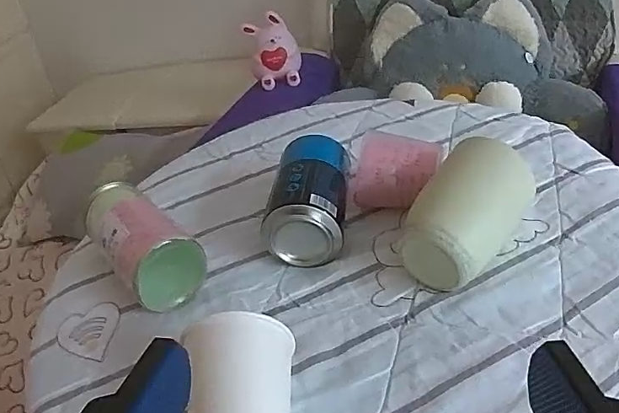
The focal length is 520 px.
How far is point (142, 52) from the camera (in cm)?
166.9
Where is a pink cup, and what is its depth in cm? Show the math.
Location: (392, 168)
Edges: (388, 207), (402, 136)
Apparent span = sqrt((402 - 388)^2 + (207 - 136)^2) = 72 px
Physical span: about 6.1 cm
Distance = focal length * physical span / apparent span = 520 * 6.1 / 72 = 44.1 cm
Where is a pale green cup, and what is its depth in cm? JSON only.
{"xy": [466, 214], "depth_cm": 34.5}
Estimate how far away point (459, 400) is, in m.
0.29
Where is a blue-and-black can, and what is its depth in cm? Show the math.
Location: (307, 202)
Edges: (270, 197), (345, 203)
Apparent span = sqrt((345 - 270)^2 + (203 - 197)^2) = 75 px
Physical span: about 5.9 cm
Distance = focal length * physical span / apparent span = 520 * 5.9 / 75 = 40.9 cm
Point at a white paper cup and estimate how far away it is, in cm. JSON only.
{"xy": [237, 351], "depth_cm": 27.4}
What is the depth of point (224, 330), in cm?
28.1
